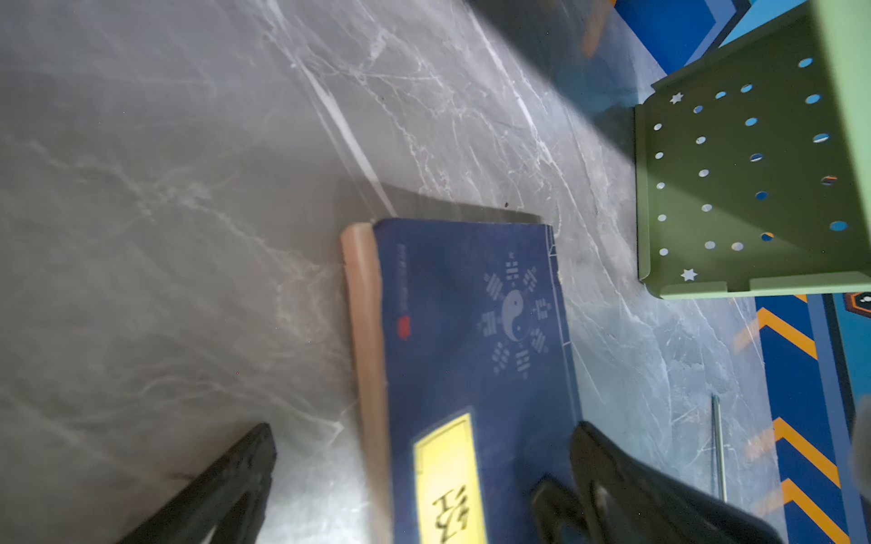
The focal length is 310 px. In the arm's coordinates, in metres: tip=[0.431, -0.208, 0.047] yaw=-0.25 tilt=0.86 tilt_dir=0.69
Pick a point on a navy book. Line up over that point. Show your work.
Navy book: at (470, 338)
Spot straight below the gripper: (397, 430)
Error right in the picture ≈ 0.035 m
Error up in the picture ≈ 0.029 m
Picture right, in the arm's axes = (cos(yaw), sin(yaw)) = (cos(-0.25), sin(-0.25)) = (0.969, -0.247)
Picture up, in the arm's axes = (-sin(yaw), cos(yaw)) = (0.247, 0.969)
Move = error right · picture right + error up · picture up = 0.035 · (0.969, -0.247) + 0.029 · (0.247, 0.969) = (0.041, 0.019) m
Target = tip + move = (0.431, -0.208) + (0.041, 0.019) = (0.472, -0.189) m
Distance to move = √(0.041² + 0.019²) = 0.045 m
Lined up before moving (within 0.02 m)? 0.045 ≥ 0.02, so no
